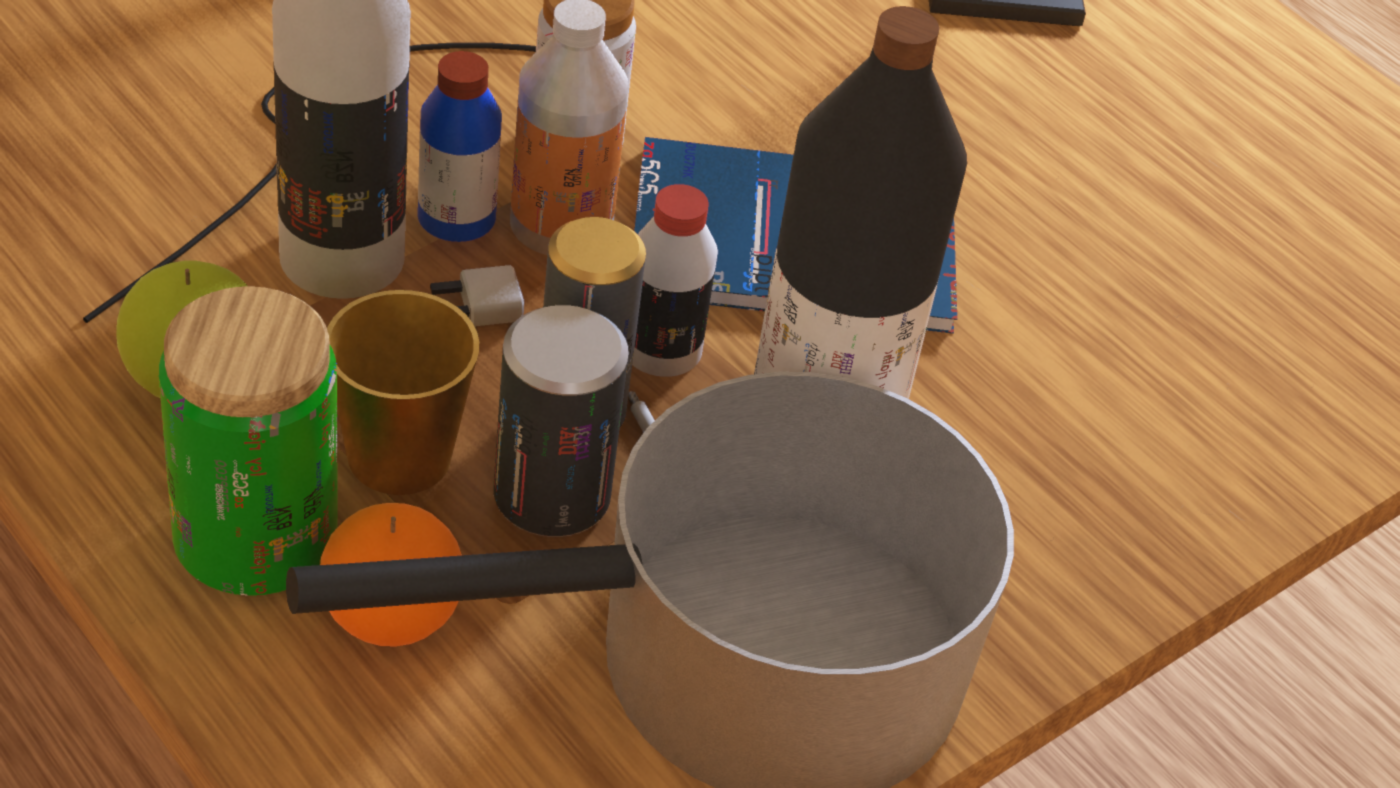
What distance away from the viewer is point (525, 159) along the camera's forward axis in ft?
4.574

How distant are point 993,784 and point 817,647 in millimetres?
807

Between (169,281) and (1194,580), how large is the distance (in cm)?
59.9

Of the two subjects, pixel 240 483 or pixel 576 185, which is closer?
pixel 240 483

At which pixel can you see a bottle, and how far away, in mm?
(459, 151), 1383 mm

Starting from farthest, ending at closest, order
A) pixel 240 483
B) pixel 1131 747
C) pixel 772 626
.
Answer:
1. pixel 1131 747
2. pixel 772 626
3. pixel 240 483

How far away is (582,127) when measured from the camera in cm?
136.2

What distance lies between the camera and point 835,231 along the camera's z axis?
45.87 inches

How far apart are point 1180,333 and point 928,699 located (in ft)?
1.353

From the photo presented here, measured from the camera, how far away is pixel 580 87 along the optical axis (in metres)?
1.351

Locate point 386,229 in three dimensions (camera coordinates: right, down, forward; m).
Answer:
(-0.186, -0.097, 1.366)

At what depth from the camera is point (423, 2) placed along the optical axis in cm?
160.1

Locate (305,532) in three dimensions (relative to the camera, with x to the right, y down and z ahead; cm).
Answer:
(-20.6, 7.2, 120.2)

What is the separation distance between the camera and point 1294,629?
215.6cm

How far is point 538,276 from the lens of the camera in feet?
4.663

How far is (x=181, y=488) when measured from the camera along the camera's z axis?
1.178 meters

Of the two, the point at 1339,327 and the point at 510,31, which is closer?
the point at 1339,327

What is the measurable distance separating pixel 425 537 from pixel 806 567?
8.76 inches
